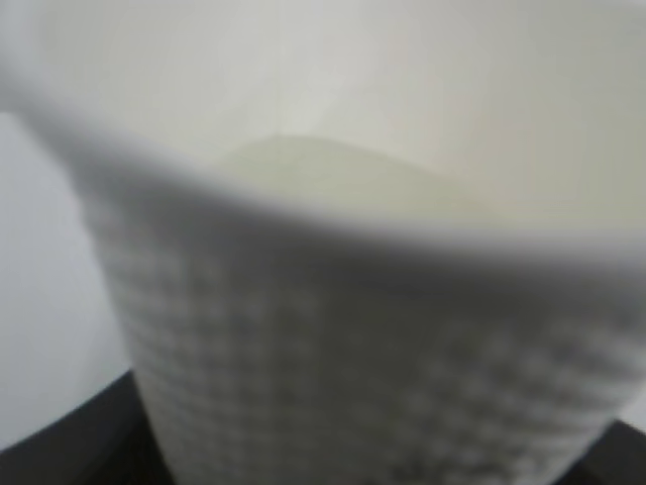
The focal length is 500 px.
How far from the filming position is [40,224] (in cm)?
21.1

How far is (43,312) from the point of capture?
17.7 centimetres

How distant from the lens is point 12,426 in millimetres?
145

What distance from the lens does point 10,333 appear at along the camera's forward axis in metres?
0.168

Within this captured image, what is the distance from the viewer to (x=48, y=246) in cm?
20.2

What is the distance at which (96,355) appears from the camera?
168mm

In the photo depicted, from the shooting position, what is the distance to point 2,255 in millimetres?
194

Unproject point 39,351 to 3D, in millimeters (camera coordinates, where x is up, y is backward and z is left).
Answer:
(-41, -165, 93)

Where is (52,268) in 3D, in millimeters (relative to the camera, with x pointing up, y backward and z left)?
(-16, -193, 104)

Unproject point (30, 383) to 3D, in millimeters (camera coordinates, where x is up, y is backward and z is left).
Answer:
(-49, -156, 91)

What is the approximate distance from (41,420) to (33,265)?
68 millimetres

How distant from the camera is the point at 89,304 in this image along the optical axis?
183 millimetres

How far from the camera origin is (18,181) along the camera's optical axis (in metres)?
0.229
